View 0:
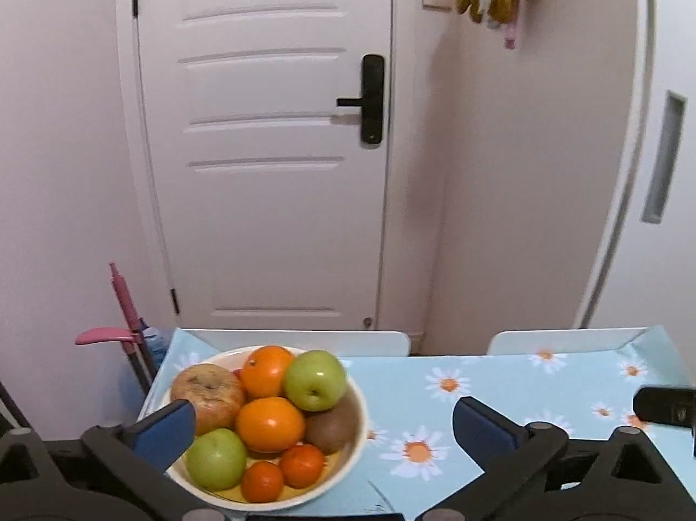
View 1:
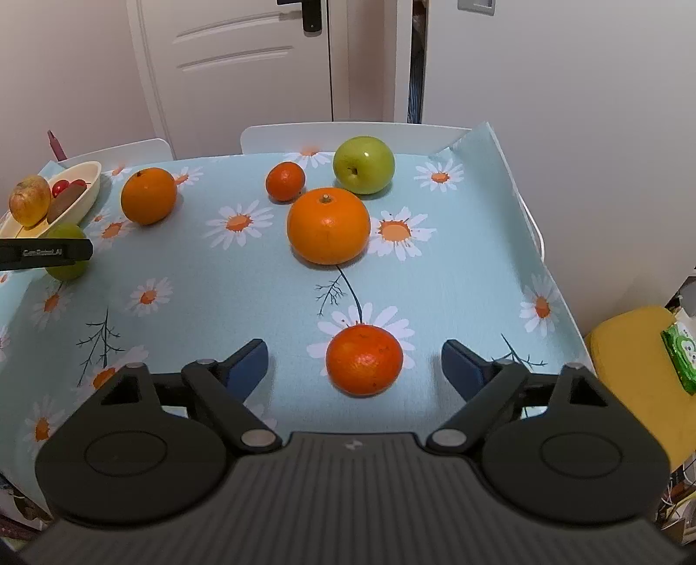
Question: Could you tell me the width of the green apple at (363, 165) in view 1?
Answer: Roughly 5.6 cm.

